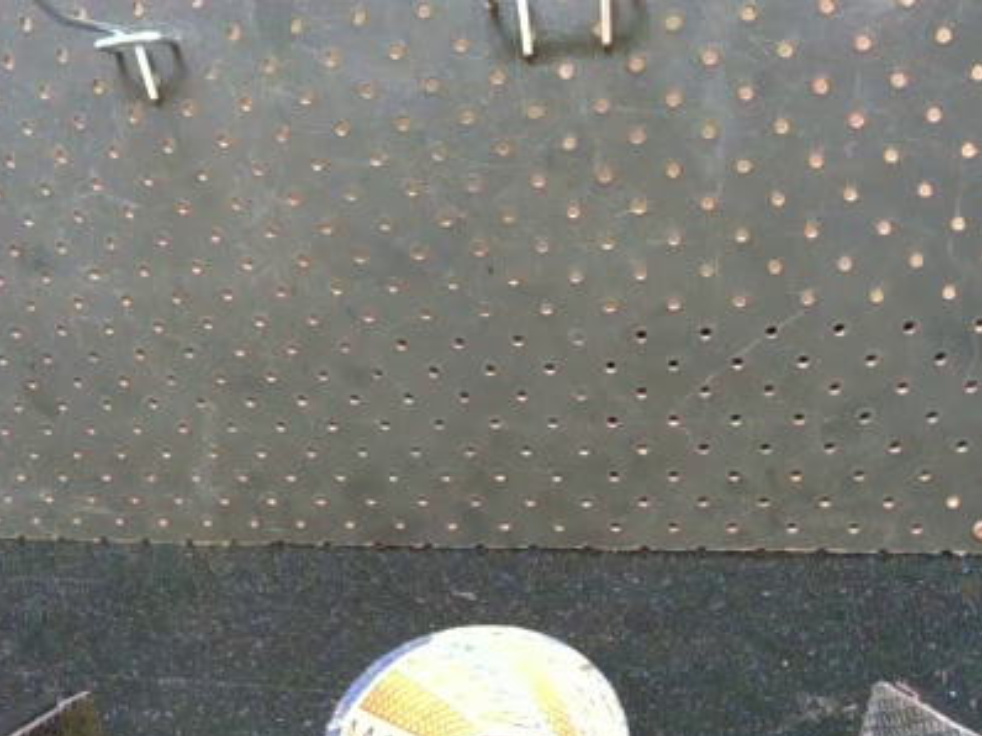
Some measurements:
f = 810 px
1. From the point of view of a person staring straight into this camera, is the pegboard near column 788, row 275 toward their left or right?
left
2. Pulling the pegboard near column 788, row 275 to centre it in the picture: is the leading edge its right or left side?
left
